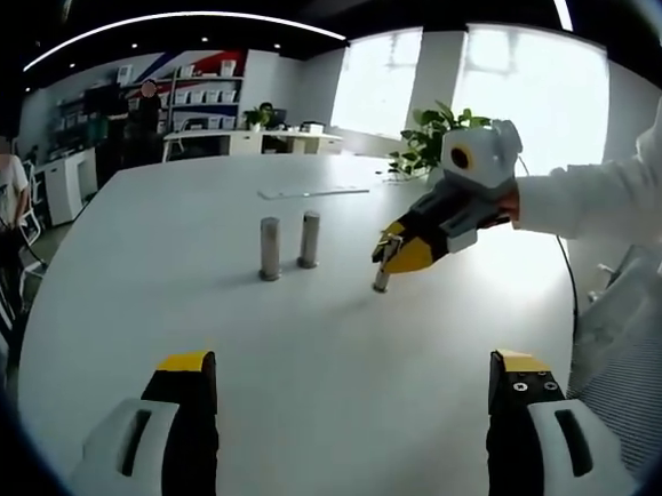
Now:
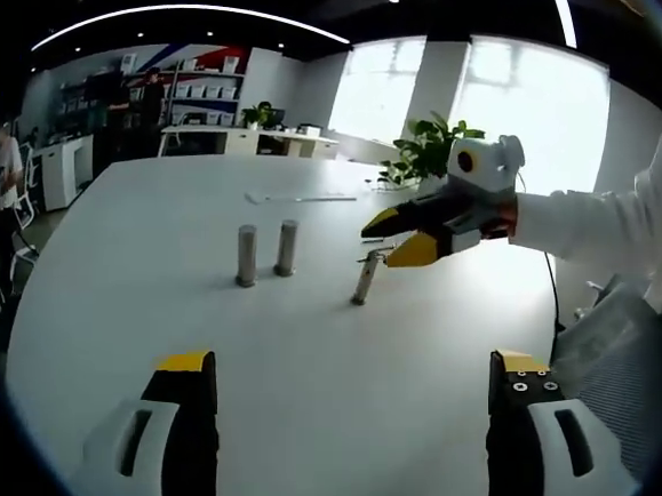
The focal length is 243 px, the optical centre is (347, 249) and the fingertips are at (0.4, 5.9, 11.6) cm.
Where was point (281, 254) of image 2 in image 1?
[304, 246]
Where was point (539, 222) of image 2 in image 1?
[542, 204]
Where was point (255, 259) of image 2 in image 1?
[278, 252]
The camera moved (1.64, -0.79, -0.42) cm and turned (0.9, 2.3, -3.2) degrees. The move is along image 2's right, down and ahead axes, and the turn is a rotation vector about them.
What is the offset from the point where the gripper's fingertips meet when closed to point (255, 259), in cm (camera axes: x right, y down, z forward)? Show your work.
Same point in image 1: (278, 252)
Lens distortion: too large to triangulate
Estimated depth: about 24.6 cm
Right of the camera: about -9.9 cm
Down from the camera: about 1.1 cm
From the fingertips = (right, down, depth) - fingertips = (-9.9, 1.1, 24.6) - (0.4, 5.9, 11.6) = (-10.3, -4.8, 13.0) cm
Between the fingers? no
